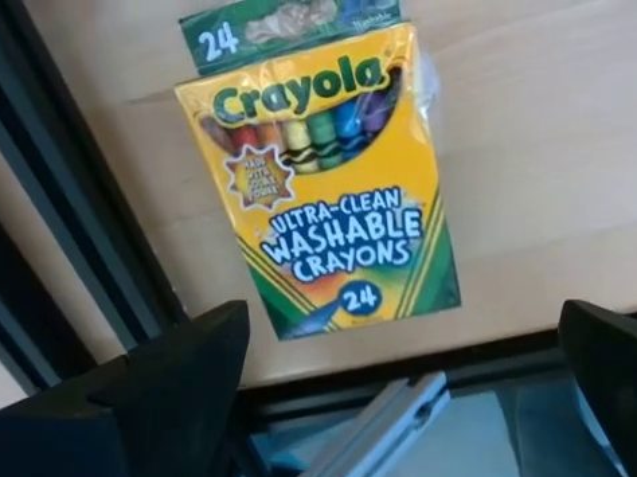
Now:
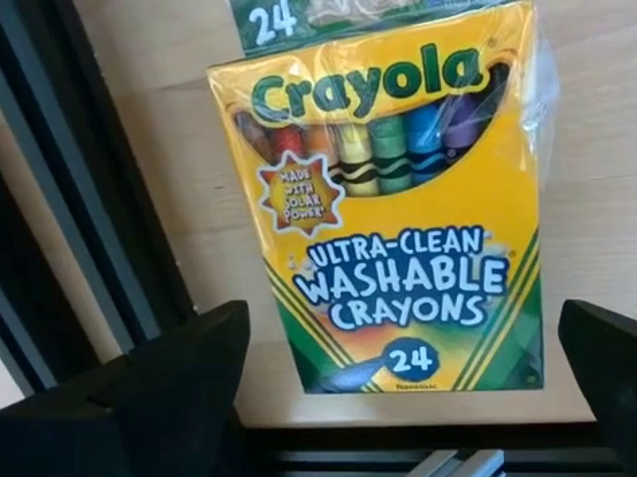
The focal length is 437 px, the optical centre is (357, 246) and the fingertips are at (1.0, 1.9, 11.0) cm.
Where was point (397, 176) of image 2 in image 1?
[331, 156]
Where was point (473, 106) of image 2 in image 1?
[381, 99]
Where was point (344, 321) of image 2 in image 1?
[305, 275]
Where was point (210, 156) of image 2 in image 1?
[176, 156]
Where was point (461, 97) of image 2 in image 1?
[371, 93]
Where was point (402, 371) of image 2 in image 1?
[354, 309]
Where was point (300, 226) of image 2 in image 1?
[262, 202]
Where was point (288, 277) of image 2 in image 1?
[256, 245]
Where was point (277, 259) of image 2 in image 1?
[246, 231]
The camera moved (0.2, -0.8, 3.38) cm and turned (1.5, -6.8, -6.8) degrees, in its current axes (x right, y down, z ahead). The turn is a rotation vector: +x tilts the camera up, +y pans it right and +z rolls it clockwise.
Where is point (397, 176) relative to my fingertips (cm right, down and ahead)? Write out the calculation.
Same point in image 1: (331, 156)
Lens distortion: small
With the camera's turn undone = (331, 156) rotated by (-1.5, 6.8, 6.8) degrees = (393, 168)
Shift in y = 168 - 176 = -8 px, too small to triangulate
Depth by eye: about 10.0 cm
Right of the camera = (x - centre x) * depth / focal length = (397 - 357) * 10.0 / 437 = 0.9 cm
Down from the camera = (y - centre y) * depth / focal length = (176 - 246) * 10.0 / 437 = -1.6 cm
From the fingertips = (right, down, depth) - fingertips = (0.9, -1.6, 10.0) - (1.0, 1.9, 11.0) = (-0.1, -3.5, -1.0) cm
Between the fingers? no
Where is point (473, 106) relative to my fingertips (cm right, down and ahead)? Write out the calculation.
Same point in image 1: (381, 99)
Lens distortion: small, but the point shifts too little to triangulate reliably
Depth by eye: about 9.1 cm
Right of the camera = (x - centre x) * depth / focal length = (473 - 357) * 9.1 / 437 = 2.4 cm
Down from the camera = (y - centre y) * depth / focal length = (106 - 246) * 9.1 / 437 = -2.9 cm
From the fingertips = (right, down, depth) - fingertips = (2.4, -2.9, 9.1) - (1.0, 1.9, 11.0) = (1.4, -4.8, -1.9) cm
Between the fingers? no
